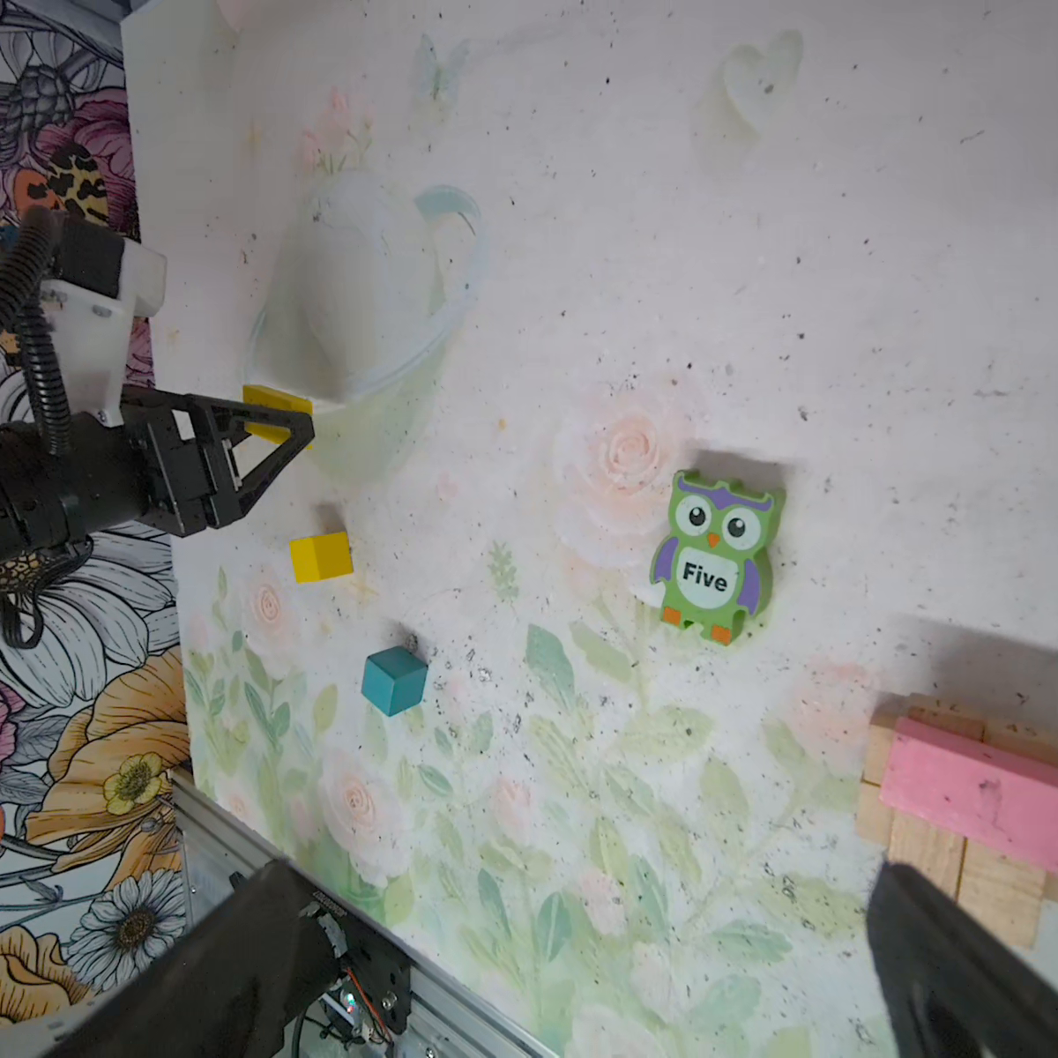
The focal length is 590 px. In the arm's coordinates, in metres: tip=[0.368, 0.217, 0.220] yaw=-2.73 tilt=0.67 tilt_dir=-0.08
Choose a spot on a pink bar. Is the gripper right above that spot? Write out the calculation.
Pink bar: at (990, 805)
Spot straight below the gripper: (842, 612)
Error right in the image ≈ 0.059 m
Error up in the image ≈ -0.045 m
Image right, in the arm's axes = (cos(yaw), sin(yaw)) = (cos(-2.73), sin(-2.73)) = (-0.916, -0.400)
Image up, in the arm's axes = (-sin(yaw), cos(yaw)) = (0.400, -0.916)
Move = error right * image right + error up * image up = 0.059 * (-0.916, -0.400) + (-0.045) * (0.400, -0.916) = (-0.072, 0.018) m
Goal = tip + move = (0.368, 0.217) + (-0.072, 0.018) = (0.296, 0.235) m
Distance to move = sqrt((-0.072)^2 + 0.018^2) = 0.074 m
Lined up (within 0.02 m)? 0.074 >= 0.02, so no
